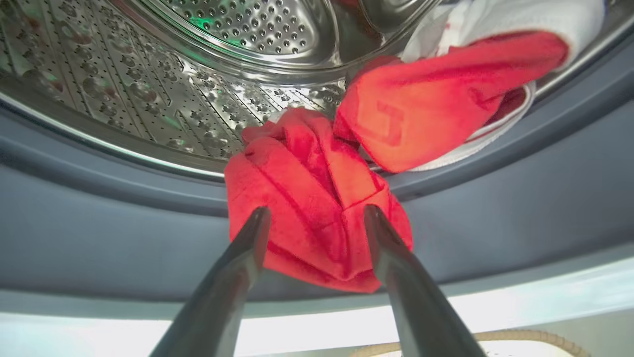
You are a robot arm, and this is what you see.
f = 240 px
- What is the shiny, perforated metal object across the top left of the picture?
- A washing machine drum
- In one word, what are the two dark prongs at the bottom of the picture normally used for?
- Gripping
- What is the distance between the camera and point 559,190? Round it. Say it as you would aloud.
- Ten centimetres.
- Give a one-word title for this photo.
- Laundry
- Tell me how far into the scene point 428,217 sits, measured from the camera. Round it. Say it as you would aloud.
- Fourteen centimetres.
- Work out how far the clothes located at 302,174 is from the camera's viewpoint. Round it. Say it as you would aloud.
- Fourteen centimetres.
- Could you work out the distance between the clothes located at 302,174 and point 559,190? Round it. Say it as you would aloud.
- Twelve centimetres.
